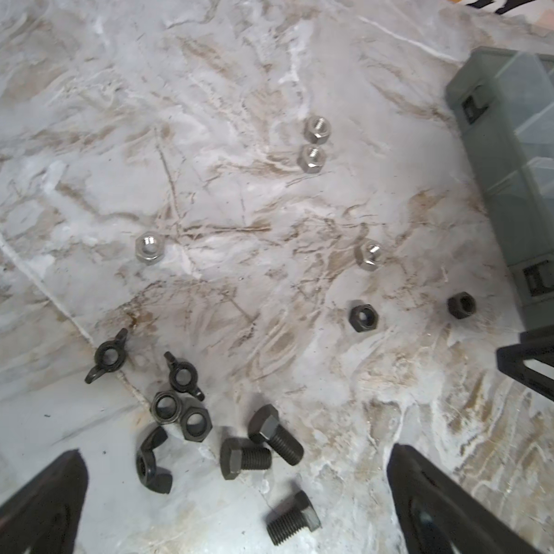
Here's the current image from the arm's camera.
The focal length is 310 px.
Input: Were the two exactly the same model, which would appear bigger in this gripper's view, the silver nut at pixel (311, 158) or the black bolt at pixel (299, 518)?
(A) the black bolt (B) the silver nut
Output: (A) the black bolt
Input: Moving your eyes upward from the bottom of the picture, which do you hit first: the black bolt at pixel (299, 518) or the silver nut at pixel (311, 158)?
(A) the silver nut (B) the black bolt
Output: (B) the black bolt
